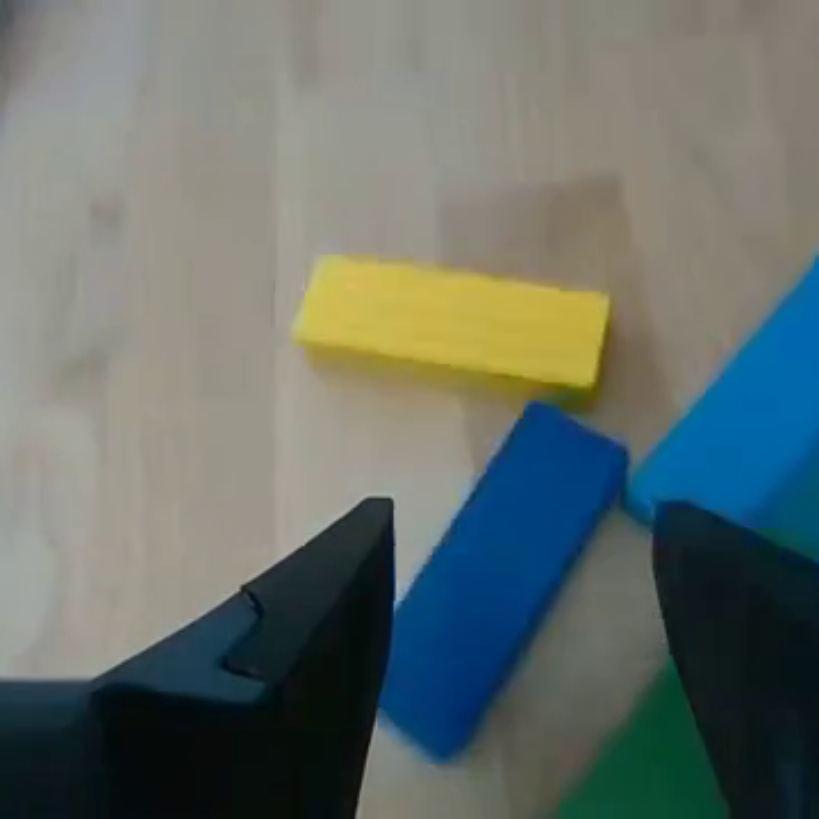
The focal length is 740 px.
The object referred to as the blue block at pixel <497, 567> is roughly seven centimetres long.
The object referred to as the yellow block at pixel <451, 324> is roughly seven centimetres long.
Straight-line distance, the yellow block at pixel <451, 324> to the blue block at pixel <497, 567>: six centimetres.
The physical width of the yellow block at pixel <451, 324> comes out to three centimetres.
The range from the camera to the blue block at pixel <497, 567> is fifteen centimetres.
